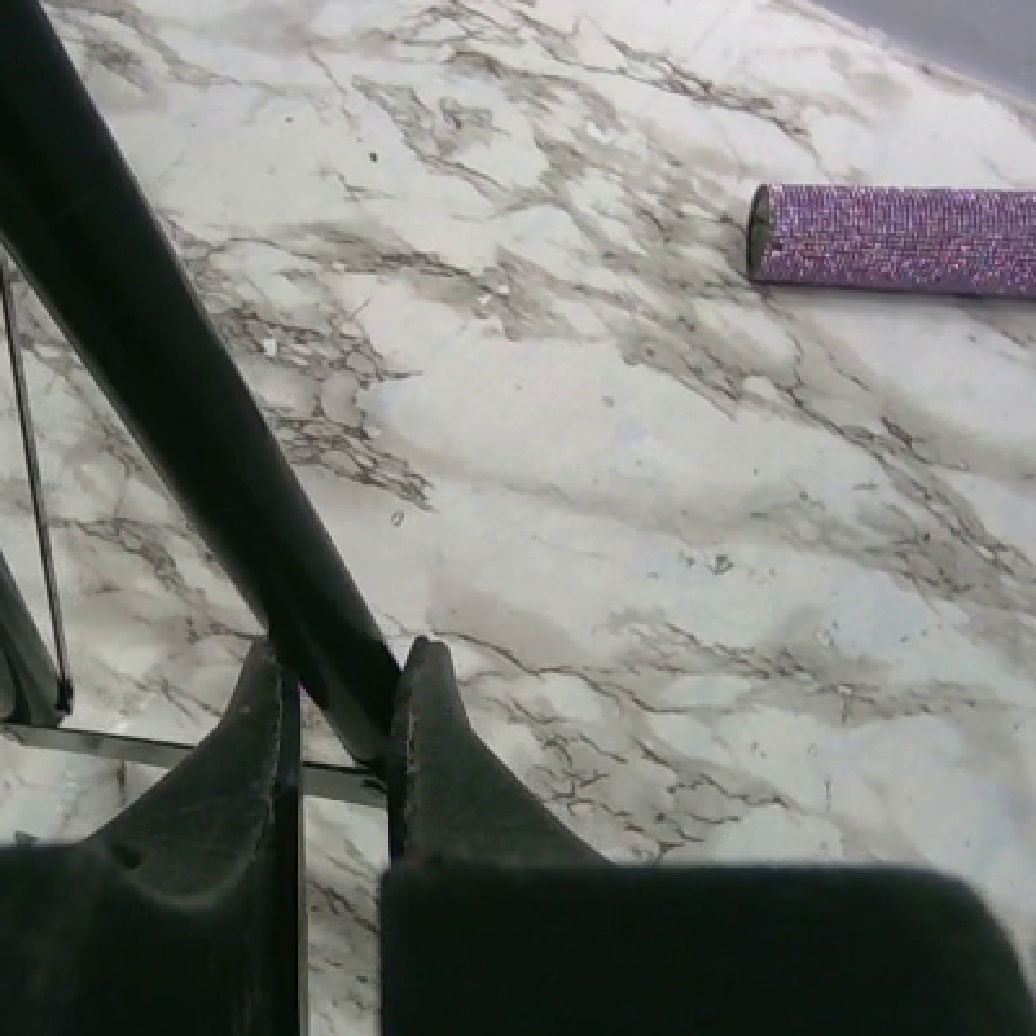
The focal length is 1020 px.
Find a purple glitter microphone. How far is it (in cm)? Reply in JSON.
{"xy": [993, 244], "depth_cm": 37.9}
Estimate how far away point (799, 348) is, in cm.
39.4
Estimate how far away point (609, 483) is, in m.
0.365
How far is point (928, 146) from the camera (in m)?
0.446
